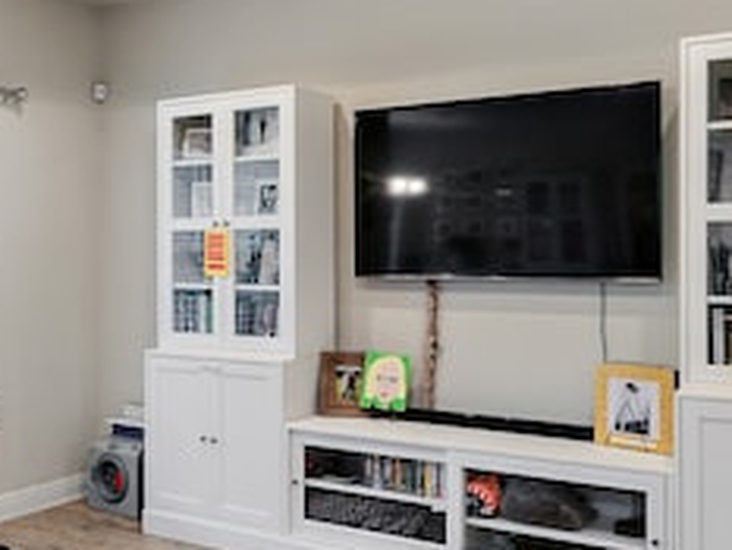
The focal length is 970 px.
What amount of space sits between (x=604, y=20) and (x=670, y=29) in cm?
27

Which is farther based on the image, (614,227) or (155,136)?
(155,136)

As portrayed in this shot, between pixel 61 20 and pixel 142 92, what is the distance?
23.0 inches

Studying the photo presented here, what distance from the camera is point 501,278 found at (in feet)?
13.5

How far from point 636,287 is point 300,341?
145 cm

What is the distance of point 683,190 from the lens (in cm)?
354

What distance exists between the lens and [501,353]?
4.23 meters

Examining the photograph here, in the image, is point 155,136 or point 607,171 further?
point 155,136

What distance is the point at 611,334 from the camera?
4.00 metres

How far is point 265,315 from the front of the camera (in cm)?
448

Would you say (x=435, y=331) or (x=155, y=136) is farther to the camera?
(x=155, y=136)

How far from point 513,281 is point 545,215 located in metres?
0.32

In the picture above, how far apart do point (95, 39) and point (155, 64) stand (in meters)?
0.45

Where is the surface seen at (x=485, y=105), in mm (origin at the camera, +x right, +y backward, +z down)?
(493, -4136, -727)

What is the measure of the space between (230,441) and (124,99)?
6.82ft

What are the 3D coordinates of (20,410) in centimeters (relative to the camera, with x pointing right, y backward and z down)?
(-180, -490, 69)

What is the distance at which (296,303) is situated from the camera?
436 cm

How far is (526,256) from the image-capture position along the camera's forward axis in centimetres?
407

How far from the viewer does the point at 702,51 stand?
11.3ft

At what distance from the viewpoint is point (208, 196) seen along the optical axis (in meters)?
4.67

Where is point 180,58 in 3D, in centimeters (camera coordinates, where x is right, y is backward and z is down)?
(-101, -508, -117)
